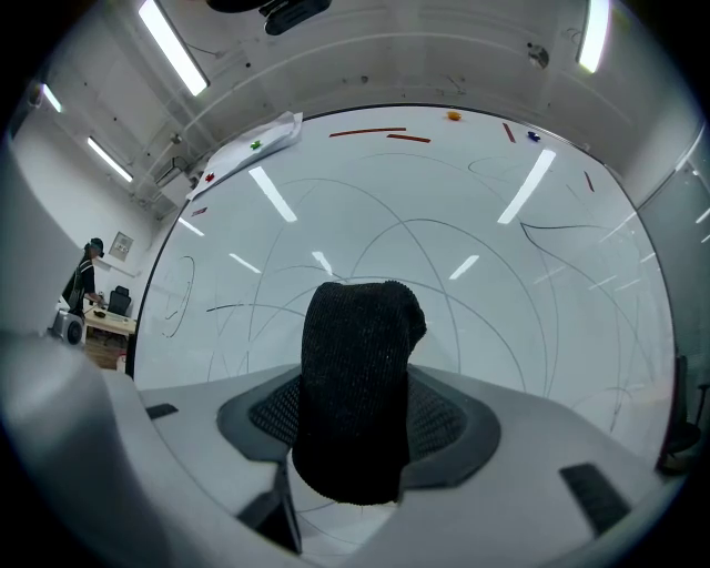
Length of the straight line joining the board at 465,199 and the black felt eraser at 358,365? Reply in plain English.
The real-world distance between the board at 465,199 and the black felt eraser at 358,365 is approximately 178 mm.
Let me know the depth of the point at 365,223. Reply in plain English.
The z-distance from the camera to the point at 365,223 is 151 mm.
how far away is the point at 504,316 from the point at 351,306
Reply in plain English.
The actual distance between the point at 351,306 and the point at 504,316 is close to 114 mm.
Now find how far the point at 323,393 is from the point at 465,321. Reply in plain English.
The Euclidean distance from the point at 465,321 to the point at 323,393 measures 105 mm.
